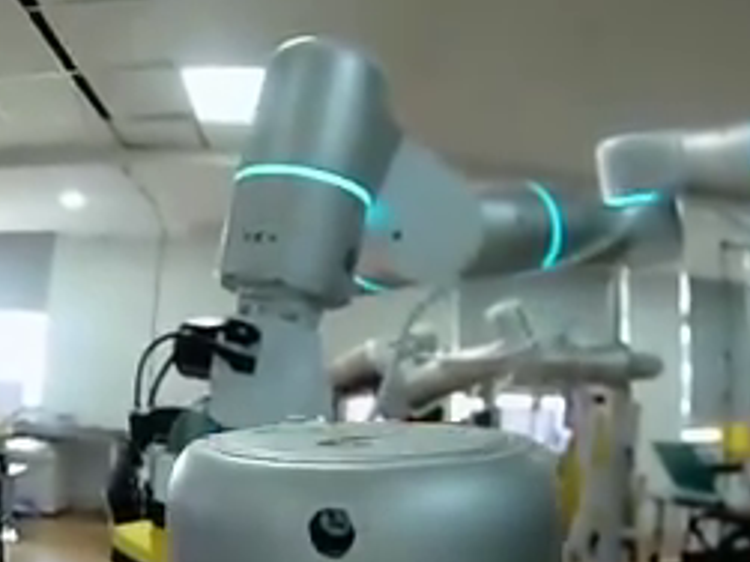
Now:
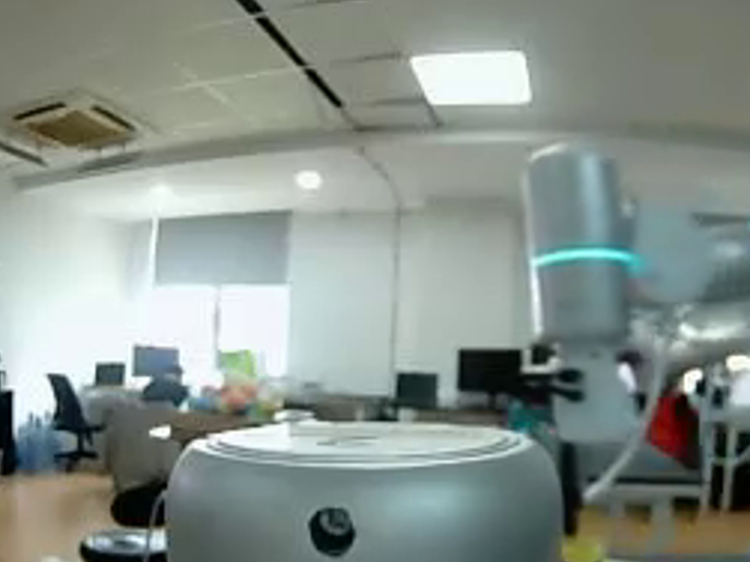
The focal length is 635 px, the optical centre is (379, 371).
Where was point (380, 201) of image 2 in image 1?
[144, 226]
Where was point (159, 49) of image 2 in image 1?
out of view
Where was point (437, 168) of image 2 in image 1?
[202, 192]
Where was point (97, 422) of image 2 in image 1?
out of view
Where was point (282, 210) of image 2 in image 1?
[46, 231]
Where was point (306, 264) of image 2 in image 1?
[67, 291]
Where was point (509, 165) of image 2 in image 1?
hidden
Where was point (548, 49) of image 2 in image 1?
hidden
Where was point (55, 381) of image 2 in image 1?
out of view
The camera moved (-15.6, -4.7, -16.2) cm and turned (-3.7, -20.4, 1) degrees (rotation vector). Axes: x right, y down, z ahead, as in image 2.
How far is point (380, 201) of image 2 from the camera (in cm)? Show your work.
Same point in image 1: (144, 226)
Lens distortion: too large to triangulate
Estimated depth ≈ 518.6 cm
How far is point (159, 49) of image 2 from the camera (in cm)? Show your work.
Same point in image 1: out of view, so can't triangulate
Estimated depth ≈ 287.3 cm
